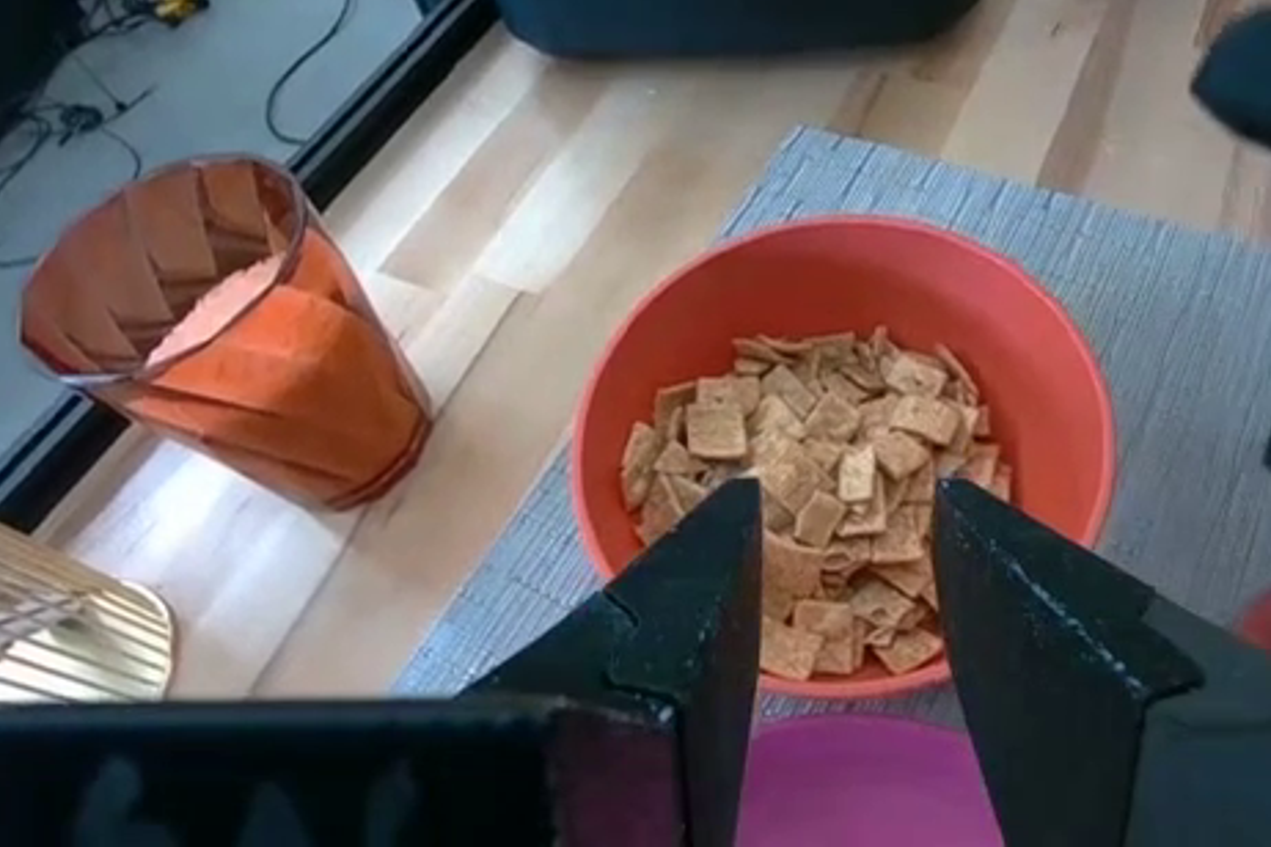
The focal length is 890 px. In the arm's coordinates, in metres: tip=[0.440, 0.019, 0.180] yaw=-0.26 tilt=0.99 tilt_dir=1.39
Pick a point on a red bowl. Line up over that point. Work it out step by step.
Red bowl: pixel (829, 273)
Going straight down, the gripper lands at: (880, 796)
Gap right in the picture ~ -0.005 m
Gap up in the picture ~ 0.154 m
Picture right, in the arm's axes = (cos(yaw), sin(yaw)) = (cos(-0.26), sin(-0.26)) = (0.966, -0.257)
Picture up, in the arm's axes = (-sin(yaw), cos(yaw)) = (0.257, 0.966)
Move = gap right * picture right + gap up * picture up = -0.005 * (0.966, -0.257) + 0.154 * (0.257, 0.966) = (0.035, 0.150) m
Target = tip + move = (0.440, 0.019) + (0.035, 0.150) = (0.475, 0.169) m
Distance to move = sqrt(0.035**2 + 0.150**2) = 0.154 m
Lined up already (within 0.02 m)? 0.154 >= 0.02, so no
